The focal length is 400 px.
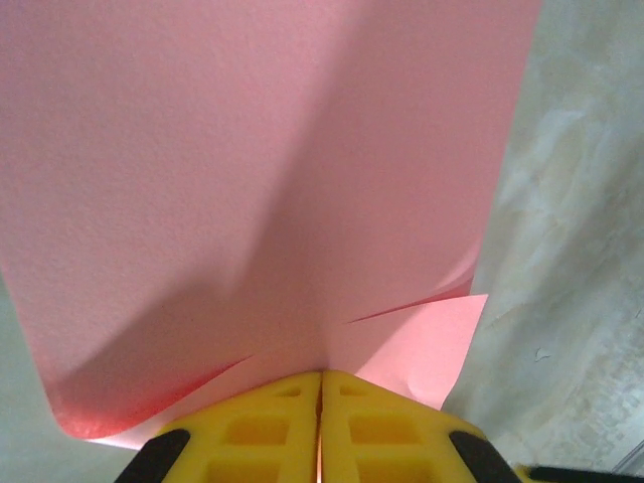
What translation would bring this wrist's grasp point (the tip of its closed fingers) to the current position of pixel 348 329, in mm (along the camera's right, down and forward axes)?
(7, -15, -2)

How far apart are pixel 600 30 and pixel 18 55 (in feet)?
0.417

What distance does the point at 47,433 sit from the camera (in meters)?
0.061

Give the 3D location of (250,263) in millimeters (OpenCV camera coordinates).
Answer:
(-12, 3, 70)

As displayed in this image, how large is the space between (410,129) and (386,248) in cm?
2.6

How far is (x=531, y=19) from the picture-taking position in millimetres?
86

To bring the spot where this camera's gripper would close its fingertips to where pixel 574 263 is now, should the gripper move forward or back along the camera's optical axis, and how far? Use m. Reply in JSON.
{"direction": "forward", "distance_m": 0.056}

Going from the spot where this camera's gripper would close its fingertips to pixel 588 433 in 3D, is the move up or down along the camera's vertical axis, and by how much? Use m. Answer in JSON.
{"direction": "down", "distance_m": 0.099}

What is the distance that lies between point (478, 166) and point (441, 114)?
2.1cm

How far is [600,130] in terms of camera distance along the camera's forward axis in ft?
0.402

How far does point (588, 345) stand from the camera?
199 mm

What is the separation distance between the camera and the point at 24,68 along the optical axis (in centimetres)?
4.4

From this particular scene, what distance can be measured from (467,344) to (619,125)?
87 mm

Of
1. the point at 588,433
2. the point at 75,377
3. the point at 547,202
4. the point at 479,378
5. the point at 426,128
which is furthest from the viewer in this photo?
the point at 588,433

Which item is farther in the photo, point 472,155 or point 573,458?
point 573,458

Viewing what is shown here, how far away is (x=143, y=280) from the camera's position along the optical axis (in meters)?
0.061

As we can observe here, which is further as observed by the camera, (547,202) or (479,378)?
(479,378)

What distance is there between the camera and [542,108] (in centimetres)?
10.1

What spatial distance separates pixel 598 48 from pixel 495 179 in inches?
1.83

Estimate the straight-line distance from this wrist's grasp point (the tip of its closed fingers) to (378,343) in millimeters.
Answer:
19

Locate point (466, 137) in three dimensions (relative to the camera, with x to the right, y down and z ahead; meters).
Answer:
(0.034, -0.024, 0.089)

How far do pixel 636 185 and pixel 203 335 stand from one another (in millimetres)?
174

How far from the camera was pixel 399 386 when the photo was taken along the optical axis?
4.43 inches

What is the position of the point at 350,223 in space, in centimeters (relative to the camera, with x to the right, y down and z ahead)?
(0.7, -0.4, 8.0)

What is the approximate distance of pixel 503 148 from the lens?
0.322 ft

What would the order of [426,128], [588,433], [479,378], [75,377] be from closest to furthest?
[75,377]
[426,128]
[479,378]
[588,433]

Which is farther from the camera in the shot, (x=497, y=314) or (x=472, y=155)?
(x=497, y=314)
